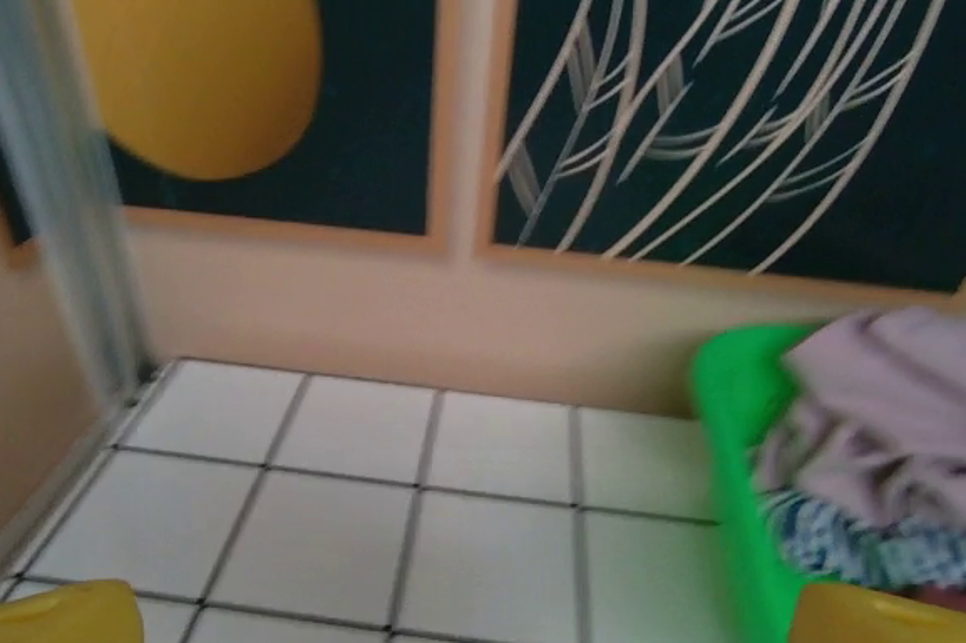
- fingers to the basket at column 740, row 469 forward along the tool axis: 0.189 meters.
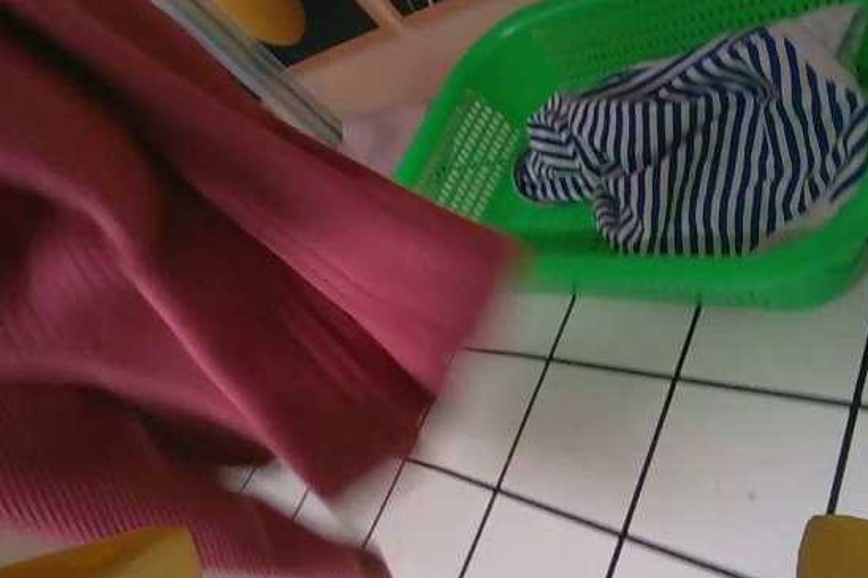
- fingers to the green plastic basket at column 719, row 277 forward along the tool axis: 0.205 meters.
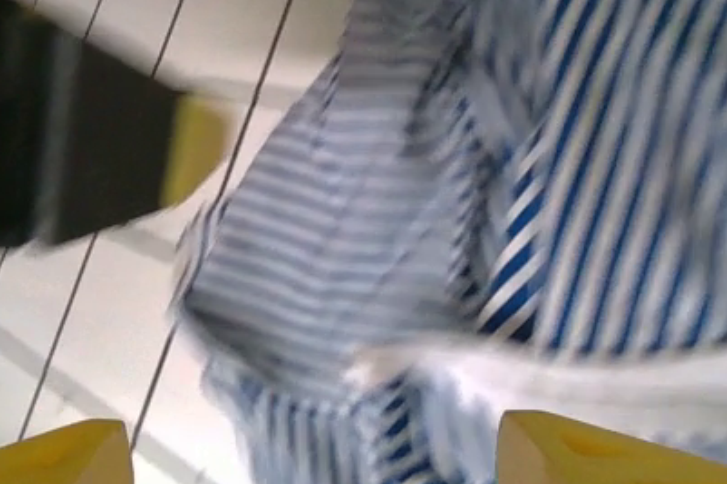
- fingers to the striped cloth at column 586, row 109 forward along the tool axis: 0.181 meters.
